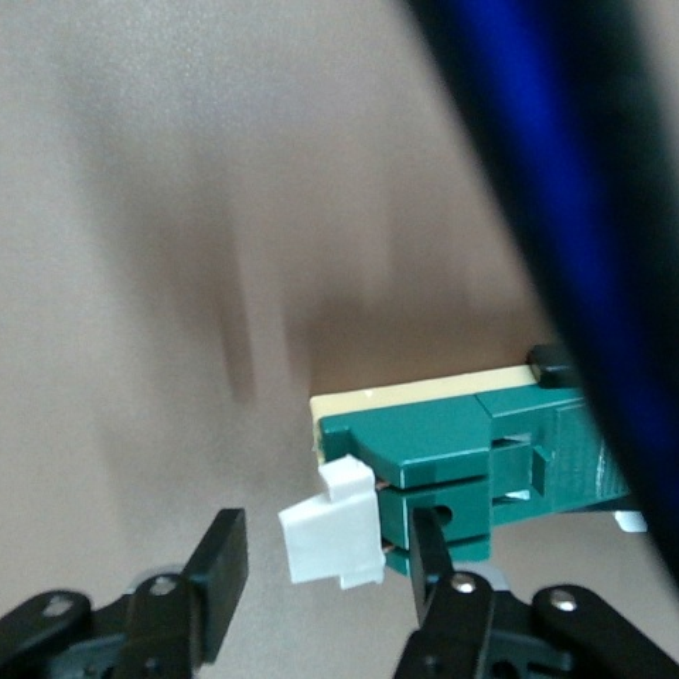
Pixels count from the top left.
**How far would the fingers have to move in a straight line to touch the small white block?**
0.017 m.

